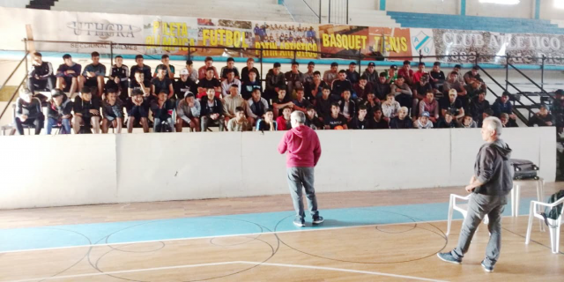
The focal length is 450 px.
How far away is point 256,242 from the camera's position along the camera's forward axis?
5180mm

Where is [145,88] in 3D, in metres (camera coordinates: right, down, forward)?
(-2.55, -0.98, 8.37)

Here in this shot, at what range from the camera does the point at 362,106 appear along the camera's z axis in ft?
29.2

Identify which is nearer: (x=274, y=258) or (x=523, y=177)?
(x=274, y=258)

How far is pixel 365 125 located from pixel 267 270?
523 centimetres

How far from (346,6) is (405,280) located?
10910mm

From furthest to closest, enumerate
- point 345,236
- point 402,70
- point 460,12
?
1. point 460,12
2. point 402,70
3. point 345,236

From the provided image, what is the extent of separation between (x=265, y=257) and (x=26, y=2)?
9.53 metres

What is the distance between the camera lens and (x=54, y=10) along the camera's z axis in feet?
34.1

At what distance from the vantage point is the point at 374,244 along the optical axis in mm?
5102

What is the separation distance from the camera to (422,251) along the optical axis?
484 cm

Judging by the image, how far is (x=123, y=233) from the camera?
5539 millimetres

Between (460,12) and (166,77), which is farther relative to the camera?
(460,12)

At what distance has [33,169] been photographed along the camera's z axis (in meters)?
7.11

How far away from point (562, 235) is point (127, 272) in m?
5.03

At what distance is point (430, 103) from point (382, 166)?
1.90 meters

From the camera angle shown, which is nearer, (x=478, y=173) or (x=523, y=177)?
(x=478, y=173)

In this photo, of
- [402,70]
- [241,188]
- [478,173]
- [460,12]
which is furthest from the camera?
[460,12]

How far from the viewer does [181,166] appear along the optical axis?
304 inches

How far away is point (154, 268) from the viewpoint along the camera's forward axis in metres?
4.33

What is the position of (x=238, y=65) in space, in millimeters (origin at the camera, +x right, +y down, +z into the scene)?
(-1083, -1870, 11070)

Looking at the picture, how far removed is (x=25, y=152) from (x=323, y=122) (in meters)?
5.17

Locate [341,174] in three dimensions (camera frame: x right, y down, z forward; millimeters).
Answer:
(1132, 629, 8492)
